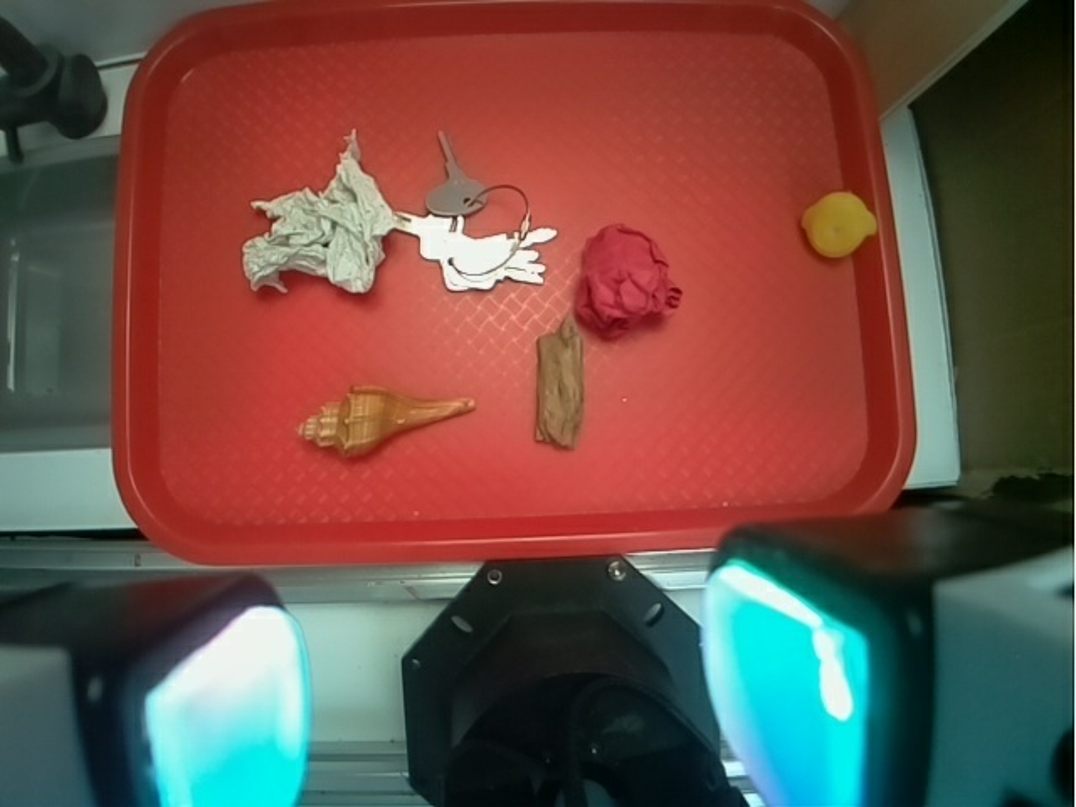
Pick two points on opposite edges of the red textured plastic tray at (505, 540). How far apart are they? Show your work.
True size ≈ 39.1 cm
Edge pixels: (114, 285), (897, 271)
Apparent size = sqrt((897 - 114)^2 + (285 - 271)^2) = 783 px
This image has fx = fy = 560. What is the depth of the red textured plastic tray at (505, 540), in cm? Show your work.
Distance = focal length * true size / apparent size = 560 * 39.1 / 783 = 28.0 cm
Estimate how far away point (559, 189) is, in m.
0.281
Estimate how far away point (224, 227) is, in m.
0.278
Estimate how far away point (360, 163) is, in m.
0.280
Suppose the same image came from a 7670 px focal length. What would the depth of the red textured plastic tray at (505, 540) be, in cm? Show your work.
Distance = focal length * true size / apparent size = 7670 * 39.1 / 783 = 383.0 cm
